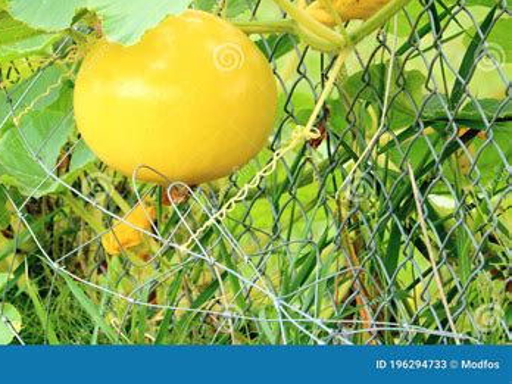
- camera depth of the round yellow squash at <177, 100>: 187 centimeters
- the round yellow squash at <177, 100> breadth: 19 centimeters
